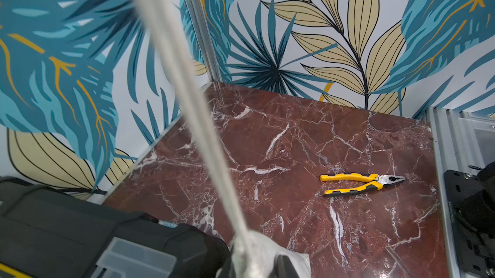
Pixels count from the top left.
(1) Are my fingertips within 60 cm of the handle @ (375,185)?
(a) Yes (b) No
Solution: a
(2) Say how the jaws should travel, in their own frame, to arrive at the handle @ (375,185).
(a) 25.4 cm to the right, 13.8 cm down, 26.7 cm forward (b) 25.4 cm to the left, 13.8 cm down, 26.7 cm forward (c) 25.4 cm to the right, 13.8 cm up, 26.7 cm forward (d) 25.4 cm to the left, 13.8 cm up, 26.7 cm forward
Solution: a
